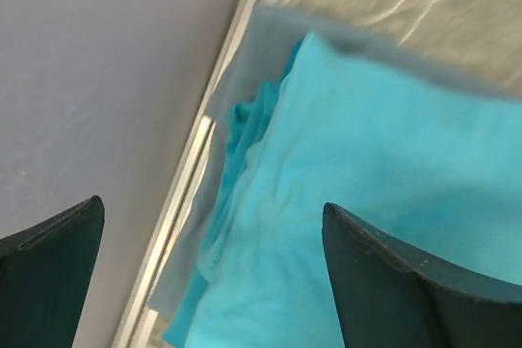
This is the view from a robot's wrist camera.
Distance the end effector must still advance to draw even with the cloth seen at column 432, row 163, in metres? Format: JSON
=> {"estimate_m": 0.07}
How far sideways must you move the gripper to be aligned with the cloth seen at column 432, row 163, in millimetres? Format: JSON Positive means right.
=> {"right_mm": 130}
